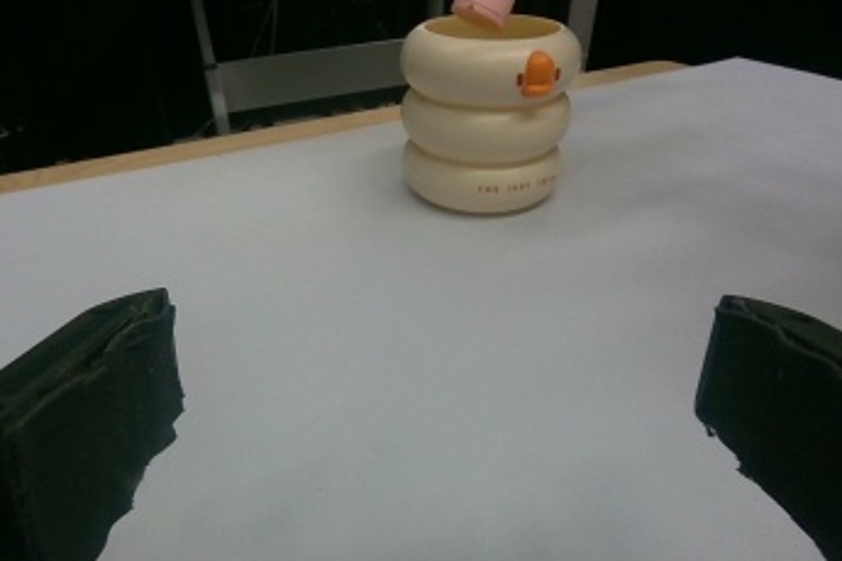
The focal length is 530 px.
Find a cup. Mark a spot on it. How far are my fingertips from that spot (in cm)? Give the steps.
Where the fingertips would meet: pixel (433, 328), depth ~ 11.4 cm
Cup: pixel (491, 115), depth ~ 28.7 cm
Ahead = object depth - fingertip depth = 28.7 - 11.4 = 17.3 cm
Right of the fingertips ~ 4.7 cm
Down from the fingertips ~ -10.4 cm
Straight-line distance = sqrt(ahead**2 + right**2 + down**2) = sqrt(17.3**2 + 4.7**2 + (-10.4)**2) = 20.7 cm
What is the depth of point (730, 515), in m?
0.168
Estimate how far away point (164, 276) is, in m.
0.281
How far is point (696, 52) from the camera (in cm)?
99.9
